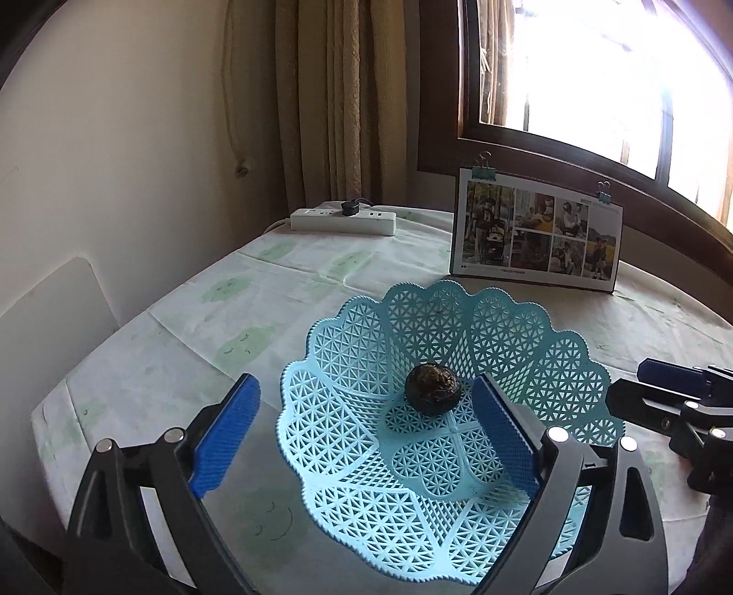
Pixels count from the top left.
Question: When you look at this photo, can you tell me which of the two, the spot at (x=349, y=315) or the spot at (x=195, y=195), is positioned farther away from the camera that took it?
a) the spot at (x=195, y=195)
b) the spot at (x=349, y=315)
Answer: a

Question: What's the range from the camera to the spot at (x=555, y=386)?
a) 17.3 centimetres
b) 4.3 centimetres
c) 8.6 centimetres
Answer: a

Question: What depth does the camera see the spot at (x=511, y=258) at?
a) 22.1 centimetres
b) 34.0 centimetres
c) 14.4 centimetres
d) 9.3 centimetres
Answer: b

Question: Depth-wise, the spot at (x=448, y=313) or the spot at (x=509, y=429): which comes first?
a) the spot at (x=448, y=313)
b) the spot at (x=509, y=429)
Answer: b

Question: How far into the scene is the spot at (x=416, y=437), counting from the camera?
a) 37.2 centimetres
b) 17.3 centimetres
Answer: b

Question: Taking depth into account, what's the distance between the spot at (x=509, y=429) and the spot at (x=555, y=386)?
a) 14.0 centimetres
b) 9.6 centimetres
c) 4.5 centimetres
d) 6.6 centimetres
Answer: a

